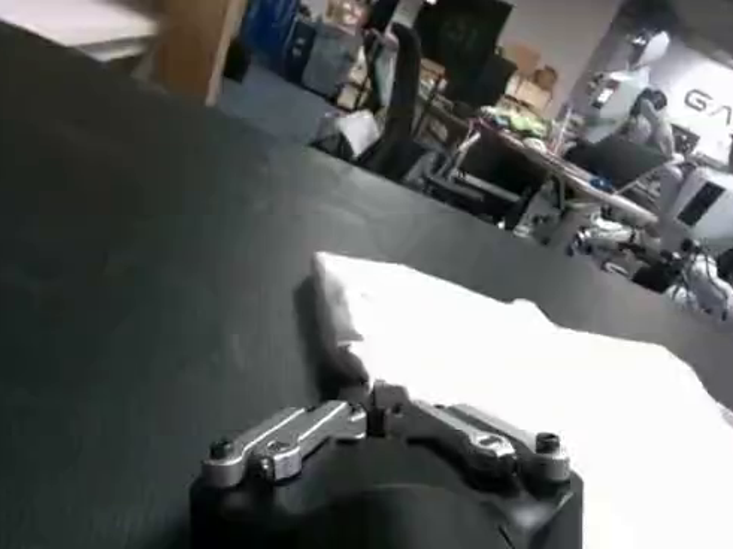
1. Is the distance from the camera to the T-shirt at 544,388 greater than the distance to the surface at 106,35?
no
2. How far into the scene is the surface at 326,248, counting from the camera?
35 centimetres
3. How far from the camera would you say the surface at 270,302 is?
27 centimetres
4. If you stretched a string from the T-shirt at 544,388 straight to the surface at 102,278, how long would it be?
23 centimetres
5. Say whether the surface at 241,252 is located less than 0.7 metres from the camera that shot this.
yes
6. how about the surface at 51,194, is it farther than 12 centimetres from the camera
yes
